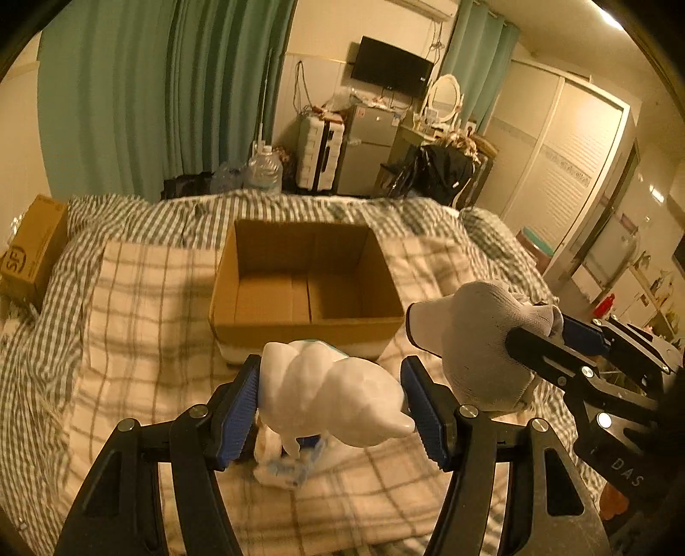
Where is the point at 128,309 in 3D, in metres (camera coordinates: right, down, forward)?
(-0.307, 0.025, 0.308)

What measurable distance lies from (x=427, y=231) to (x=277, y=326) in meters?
0.430

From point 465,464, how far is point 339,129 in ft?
6.523

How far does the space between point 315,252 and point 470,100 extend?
9.013 ft

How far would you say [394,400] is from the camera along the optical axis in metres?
0.089

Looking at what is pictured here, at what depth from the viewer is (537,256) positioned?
1.416 meters

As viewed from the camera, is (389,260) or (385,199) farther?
(385,199)

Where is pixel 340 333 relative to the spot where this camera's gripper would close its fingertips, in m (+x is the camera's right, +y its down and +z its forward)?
(0.007, 0.008, 0.149)

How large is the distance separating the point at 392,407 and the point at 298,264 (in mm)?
368

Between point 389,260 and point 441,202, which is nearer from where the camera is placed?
point 389,260

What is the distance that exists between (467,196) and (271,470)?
288.5 centimetres

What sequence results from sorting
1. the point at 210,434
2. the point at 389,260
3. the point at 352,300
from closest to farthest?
the point at 210,434 < the point at 352,300 < the point at 389,260

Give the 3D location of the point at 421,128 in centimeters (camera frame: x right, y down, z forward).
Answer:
(77.3, -145.3, 189.8)

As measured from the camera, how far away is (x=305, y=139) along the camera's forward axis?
1677 mm

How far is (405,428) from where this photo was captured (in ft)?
0.267

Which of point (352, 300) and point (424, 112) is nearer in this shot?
point (352, 300)

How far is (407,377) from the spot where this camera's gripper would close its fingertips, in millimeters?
43

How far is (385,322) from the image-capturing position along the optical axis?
0.922 feet

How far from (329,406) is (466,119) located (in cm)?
296.5

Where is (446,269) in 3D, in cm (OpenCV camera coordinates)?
(22.2, -4.7, 48.3)

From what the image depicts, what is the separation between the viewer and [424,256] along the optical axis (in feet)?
1.653

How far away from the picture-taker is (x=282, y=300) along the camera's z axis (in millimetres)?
409

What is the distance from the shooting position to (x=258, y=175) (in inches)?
60.13

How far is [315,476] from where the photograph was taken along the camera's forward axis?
8.96 inches

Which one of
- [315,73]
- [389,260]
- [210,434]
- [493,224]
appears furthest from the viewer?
[315,73]

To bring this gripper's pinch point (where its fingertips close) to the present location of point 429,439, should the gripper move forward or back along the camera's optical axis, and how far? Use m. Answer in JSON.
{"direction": "back", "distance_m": 0.059}

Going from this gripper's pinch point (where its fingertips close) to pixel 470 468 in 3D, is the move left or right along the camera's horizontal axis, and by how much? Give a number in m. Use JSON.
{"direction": "right", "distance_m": 0.034}
